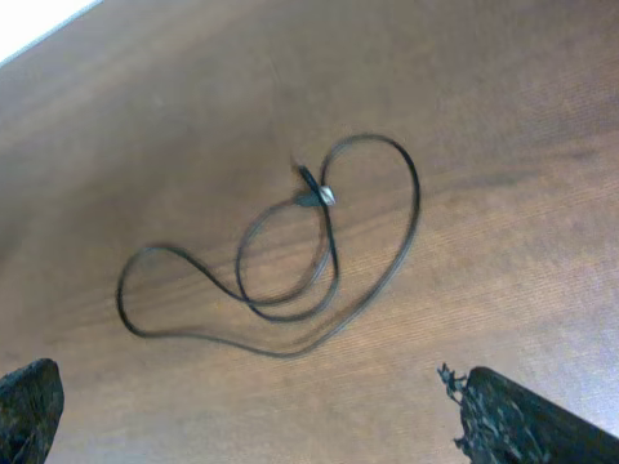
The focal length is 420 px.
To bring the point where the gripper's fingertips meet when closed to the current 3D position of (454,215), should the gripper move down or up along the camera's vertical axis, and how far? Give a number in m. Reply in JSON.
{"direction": "up", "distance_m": 0.047}

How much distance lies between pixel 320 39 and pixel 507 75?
0.554 ft

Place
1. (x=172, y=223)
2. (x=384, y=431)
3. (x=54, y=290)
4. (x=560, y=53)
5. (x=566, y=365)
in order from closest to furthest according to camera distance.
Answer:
(x=566, y=365) → (x=384, y=431) → (x=560, y=53) → (x=172, y=223) → (x=54, y=290)

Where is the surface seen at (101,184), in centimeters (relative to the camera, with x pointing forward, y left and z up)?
(44.8, 23.4, 5.3)

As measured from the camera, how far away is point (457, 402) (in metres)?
0.31

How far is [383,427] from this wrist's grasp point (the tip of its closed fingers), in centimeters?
25.6

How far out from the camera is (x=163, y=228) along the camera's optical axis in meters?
0.41

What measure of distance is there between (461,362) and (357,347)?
74 mm

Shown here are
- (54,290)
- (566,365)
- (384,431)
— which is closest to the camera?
(566,365)

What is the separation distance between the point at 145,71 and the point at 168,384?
13.57 inches

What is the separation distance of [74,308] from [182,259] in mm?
141

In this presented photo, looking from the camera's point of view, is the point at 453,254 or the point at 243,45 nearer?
the point at 453,254

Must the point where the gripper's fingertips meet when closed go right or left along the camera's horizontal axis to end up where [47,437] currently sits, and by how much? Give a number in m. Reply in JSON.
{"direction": "left", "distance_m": 0.046}

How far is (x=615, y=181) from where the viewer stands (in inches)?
12.21

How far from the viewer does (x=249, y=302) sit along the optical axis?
0.37 m

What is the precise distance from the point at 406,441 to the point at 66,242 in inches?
15.52

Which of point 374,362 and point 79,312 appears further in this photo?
point 79,312

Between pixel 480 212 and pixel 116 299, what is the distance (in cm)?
34.4

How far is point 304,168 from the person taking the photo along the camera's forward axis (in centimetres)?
37.9

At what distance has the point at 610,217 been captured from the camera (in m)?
0.31

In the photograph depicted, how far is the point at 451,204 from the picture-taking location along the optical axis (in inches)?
13.29

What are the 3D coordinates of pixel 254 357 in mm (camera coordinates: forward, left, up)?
(355, 47, -107)

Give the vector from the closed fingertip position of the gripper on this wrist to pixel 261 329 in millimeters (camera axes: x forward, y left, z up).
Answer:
(265, 32, -49)

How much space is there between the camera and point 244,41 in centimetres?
43.2

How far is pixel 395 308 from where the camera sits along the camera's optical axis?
33.2 cm

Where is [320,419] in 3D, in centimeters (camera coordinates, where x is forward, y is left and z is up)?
(33.0, -0.8, -14.7)

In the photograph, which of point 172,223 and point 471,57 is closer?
point 471,57
